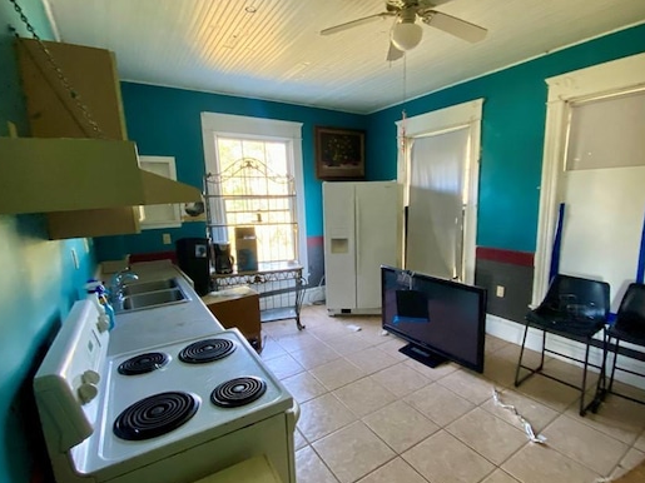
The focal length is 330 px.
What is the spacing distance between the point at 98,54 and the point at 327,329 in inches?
117

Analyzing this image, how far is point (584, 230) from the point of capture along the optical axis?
250cm

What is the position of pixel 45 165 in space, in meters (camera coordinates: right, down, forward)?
(-0.59, -0.16, 0.76)

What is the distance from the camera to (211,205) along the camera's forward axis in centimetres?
374

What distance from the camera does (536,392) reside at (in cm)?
230

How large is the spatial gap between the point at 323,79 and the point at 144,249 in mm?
2424

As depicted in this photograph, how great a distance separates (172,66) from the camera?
295 cm

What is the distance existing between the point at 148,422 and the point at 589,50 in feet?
11.2

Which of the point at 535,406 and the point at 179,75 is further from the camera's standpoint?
the point at 179,75

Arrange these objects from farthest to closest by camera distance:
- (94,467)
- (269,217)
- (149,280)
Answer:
1. (269,217)
2. (149,280)
3. (94,467)

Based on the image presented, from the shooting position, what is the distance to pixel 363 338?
333 cm

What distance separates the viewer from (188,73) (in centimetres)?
310

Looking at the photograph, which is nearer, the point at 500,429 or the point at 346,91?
the point at 500,429

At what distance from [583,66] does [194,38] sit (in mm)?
2830

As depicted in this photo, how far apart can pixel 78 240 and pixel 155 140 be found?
1.64 meters

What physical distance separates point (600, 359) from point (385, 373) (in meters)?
1.71

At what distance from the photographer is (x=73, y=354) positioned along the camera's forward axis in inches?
37.5

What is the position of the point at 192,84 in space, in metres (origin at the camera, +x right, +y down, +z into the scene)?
(-1.25, -1.53, 3.41)

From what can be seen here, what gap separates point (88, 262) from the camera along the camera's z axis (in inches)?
101

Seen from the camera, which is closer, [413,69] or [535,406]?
[535,406]

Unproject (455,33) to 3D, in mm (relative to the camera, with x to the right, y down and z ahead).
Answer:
(735, -1140, 1814)

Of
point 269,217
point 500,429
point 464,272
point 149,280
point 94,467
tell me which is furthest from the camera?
point 269,217

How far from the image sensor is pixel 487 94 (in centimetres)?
307
